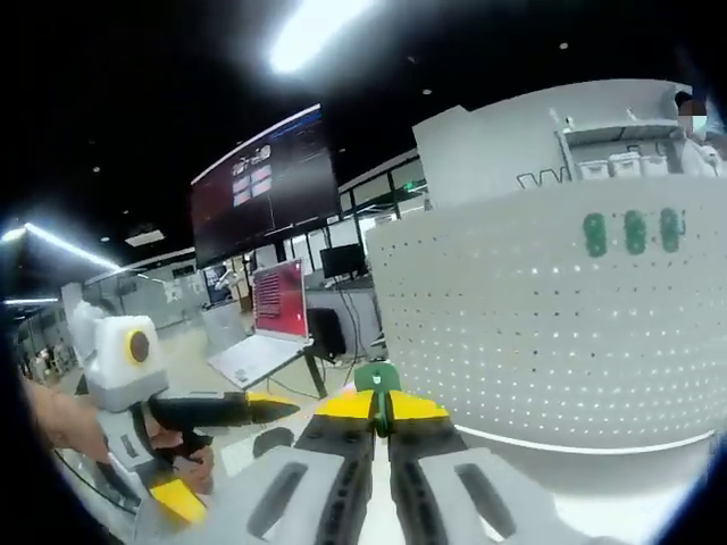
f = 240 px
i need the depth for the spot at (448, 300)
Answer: ~32.4 centimeters
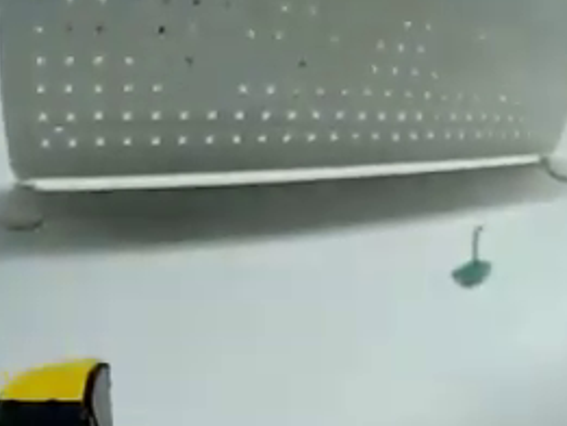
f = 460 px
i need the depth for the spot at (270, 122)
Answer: ~43.3 centimeters
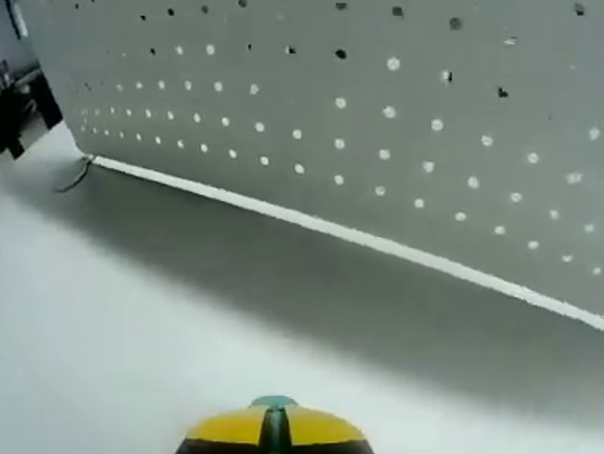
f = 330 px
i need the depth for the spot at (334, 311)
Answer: ~19.6 centimeters
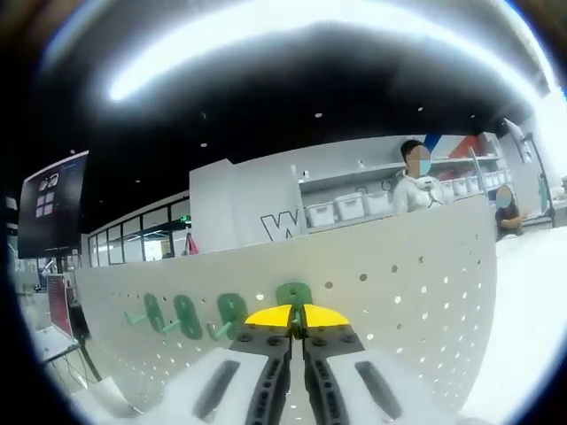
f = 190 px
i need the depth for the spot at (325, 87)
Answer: ~174.9 centimeters
